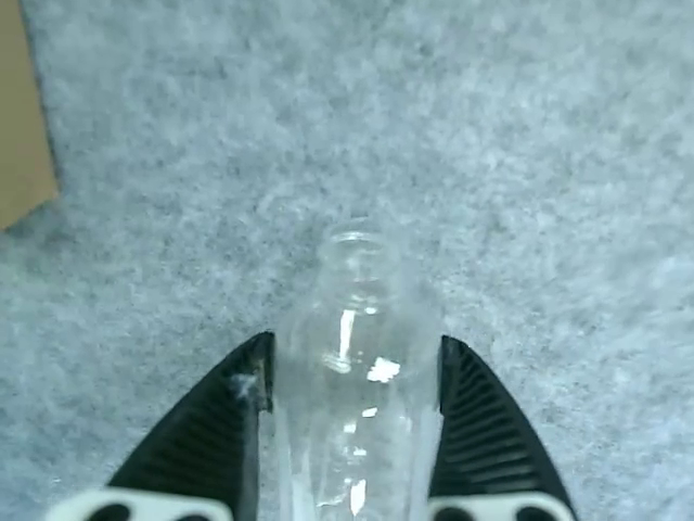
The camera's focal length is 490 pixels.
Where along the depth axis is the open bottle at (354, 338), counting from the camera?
The open bottle at (354, 338) sits about 13.3 centimeters away.

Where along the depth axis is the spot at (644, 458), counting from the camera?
The spot at (644, 458) sits about 15.4 centimeters away.

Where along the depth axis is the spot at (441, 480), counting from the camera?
The spot at (441, 480) sits about 8.5 centimeters away.

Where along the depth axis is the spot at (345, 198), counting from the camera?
The spot at (345, 198) sits about 12.1 centimeters away.

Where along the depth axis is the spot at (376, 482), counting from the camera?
The spot at (376, 482) sits about 15.4 centimeters away.

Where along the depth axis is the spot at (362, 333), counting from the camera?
The spot at (362, 333) sits about 13.2 centimeters away.

